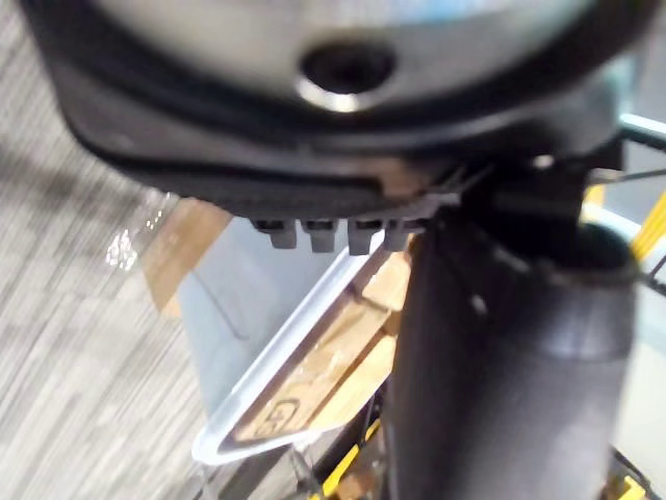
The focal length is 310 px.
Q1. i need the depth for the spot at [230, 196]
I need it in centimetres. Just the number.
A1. 6.3

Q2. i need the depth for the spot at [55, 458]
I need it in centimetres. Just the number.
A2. 112.4

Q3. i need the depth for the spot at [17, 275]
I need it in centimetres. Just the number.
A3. 66.0

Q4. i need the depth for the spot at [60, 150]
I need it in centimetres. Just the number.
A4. 57.2

